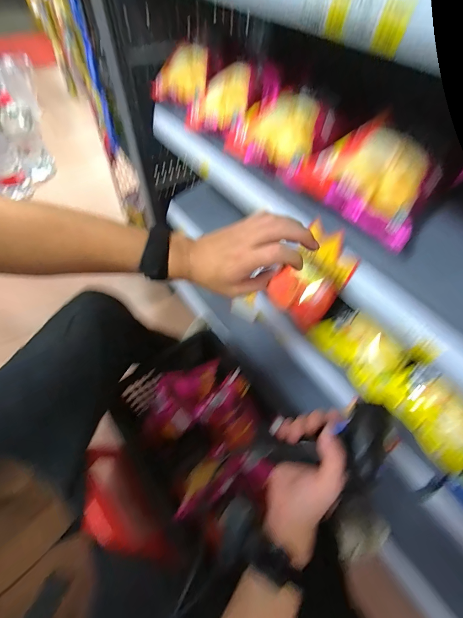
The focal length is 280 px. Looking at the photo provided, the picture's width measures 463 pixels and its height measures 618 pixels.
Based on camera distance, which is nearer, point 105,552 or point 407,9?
point 407,9

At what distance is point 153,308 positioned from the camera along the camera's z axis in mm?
1127

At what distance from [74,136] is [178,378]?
1820mm

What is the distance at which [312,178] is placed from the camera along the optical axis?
376 mm

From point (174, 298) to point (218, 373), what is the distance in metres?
0.438

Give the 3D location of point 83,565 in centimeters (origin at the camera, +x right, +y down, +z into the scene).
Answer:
(-18.6, 32.1, 34.8)

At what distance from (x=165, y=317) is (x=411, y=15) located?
1043mm

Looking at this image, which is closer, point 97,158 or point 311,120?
point 311,120

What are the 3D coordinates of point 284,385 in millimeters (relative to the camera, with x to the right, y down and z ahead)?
(155, 223, 813)

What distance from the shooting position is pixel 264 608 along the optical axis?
0.861 ft

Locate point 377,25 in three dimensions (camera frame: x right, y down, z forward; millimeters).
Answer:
(123, -240, 235)

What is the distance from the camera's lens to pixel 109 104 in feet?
2.495

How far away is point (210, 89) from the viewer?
0.507 m

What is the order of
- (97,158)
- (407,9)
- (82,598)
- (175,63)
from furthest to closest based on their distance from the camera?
(97,158)
(175,63)
(82,598)
(407,9)

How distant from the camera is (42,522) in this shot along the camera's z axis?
348 millimetres

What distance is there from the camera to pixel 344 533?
1.993 ft

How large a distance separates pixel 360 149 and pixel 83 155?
1.968 metres

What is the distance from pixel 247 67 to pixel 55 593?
77.6 cm

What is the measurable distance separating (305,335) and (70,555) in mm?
484

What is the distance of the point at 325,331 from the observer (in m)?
0.529

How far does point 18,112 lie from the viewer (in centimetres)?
133.9

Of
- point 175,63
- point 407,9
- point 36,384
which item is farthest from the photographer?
point 175,63
